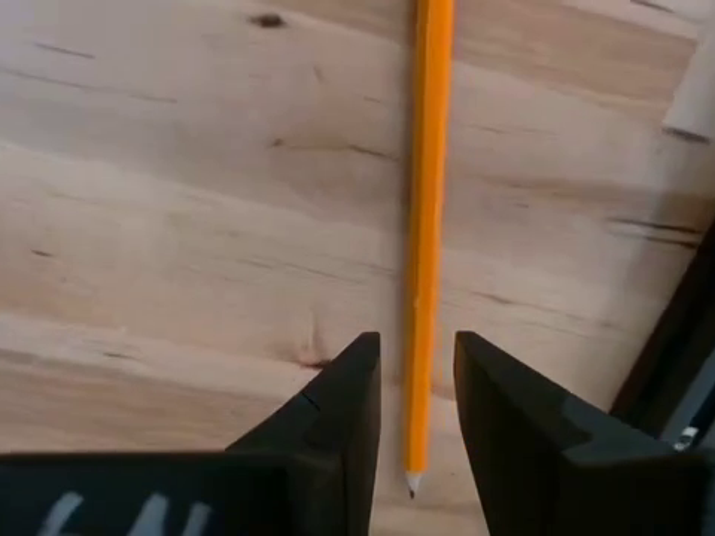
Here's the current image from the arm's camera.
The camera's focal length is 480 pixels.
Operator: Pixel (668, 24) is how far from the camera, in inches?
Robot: That's 4.5 in.
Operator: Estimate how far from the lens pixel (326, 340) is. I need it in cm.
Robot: About 14.4 cm from the camera.
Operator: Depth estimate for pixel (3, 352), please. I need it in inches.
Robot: Pixel (3, 352) sits about 5.6 in away.
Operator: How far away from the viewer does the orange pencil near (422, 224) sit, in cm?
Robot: Approximately 12.7 cm.
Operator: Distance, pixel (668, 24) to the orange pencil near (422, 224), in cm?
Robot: Around 7.6 cm.
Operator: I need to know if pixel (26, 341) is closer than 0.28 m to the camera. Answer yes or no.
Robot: yes
